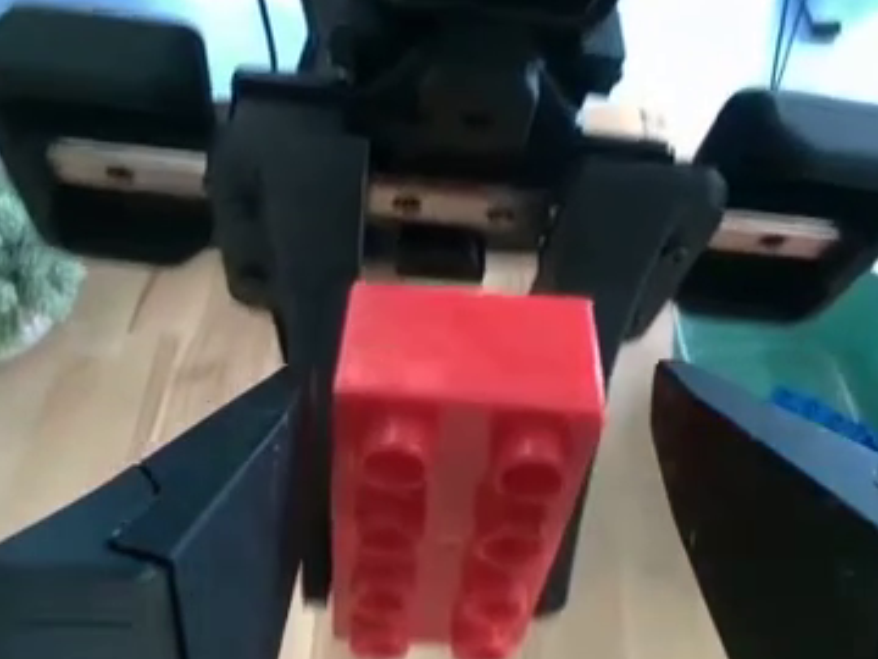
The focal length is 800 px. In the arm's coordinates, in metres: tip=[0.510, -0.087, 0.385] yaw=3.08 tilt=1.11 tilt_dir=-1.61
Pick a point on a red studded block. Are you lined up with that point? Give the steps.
Red studded block: pixel (467, 377)
Spot straight below the gripper: (497, 394)
Offset right in the picture ≈ -0.004 m
Offset up in the picture ≈ -0.010 m, after correcting for the viewing angle (in raw pixels, the point is above the landing spot)
Picture right, in the arm's axes = (cos(yaw), sin(yaw)) = (cos(3.08), sin(3.08)) = (-0.998, 0.062)
Picture up, in the arm's axes = (-sin(yaw), cos(yaw)) = (-0.062, -0.998)
Move = offset right × picture right + offset up × picture up = -0.004 × (-0.998, 0.062) + (-0.010) × (-0.062, -0.998) = (0.005, 0.010) m
Goal = tip + move = (0.510, -0.087) + (0.005, 0.010) = (0.515, -0.077) m
Distance to move = √(0.005² + 0.010²) = 0.011 m
Lined up (within 0.02 m)? 0.011 < 0.02, so yes
